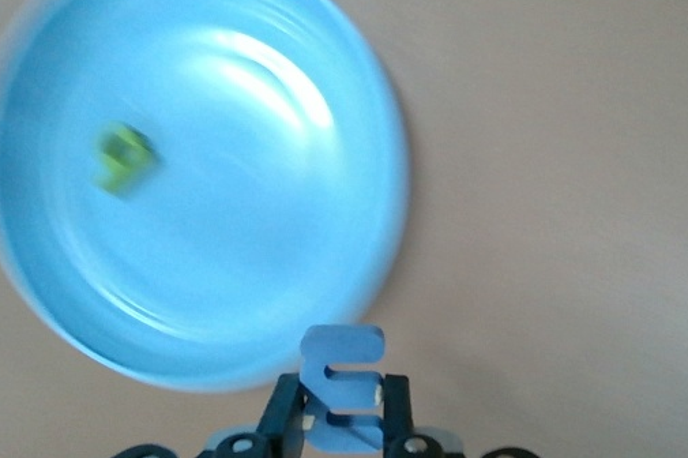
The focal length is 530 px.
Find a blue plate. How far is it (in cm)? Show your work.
Position in the image: (194, 145)
Endpoints: (20, 289), (358, 32)
Apparent size = sqrt((358 - 20)^2 + (289 - 32)^2) = 425 px
Real size: about 19.9 cm
Distance = focal length * real size / apparent size = 530 * 19.9 / 425 = 24.8 cm
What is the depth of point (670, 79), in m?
0.228
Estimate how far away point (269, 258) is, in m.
0.252
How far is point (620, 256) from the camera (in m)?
0.237
